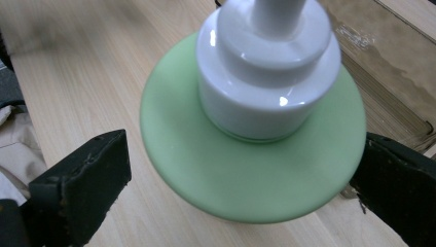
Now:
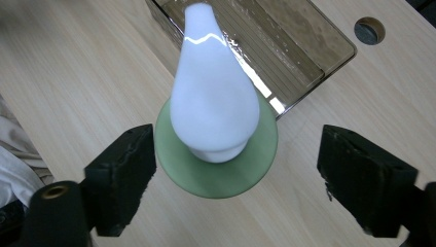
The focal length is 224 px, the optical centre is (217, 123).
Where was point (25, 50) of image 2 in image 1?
[71, 73]
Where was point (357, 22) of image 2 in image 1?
out of view
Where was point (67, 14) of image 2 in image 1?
[124, 41]
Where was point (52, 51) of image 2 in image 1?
[101, 76]
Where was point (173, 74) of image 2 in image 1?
hidden
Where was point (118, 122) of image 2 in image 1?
hidden
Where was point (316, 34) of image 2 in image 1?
[429, 78]
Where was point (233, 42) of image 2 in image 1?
hidden
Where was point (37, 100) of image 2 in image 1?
[71, 129]
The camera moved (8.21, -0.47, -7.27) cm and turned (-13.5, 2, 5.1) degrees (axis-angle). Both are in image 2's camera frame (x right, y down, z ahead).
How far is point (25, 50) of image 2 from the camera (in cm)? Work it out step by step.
In image 1: (71, 73)
Lens distortion: small
With the camera's turn undone = (71, 73) rotated by (13.5, -2, -5.1) degrees = (40, 27)
Shift in y = 27 − 50 = -23 px
Pixels from centre = 27 − 123 = -96 px
Depth = (focal length × move down − pixels from centre × move ahead) / shift = (224 × (-0.47) − (-96) × (-7.27)) / (-23) = (-105.28 − 697.92) / (-23) = -803.2 / (-23) = 34.9 cm
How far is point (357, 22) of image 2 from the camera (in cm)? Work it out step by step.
In image 1: out of view, so can't triangulate
Depth ≈ 36.2 cm
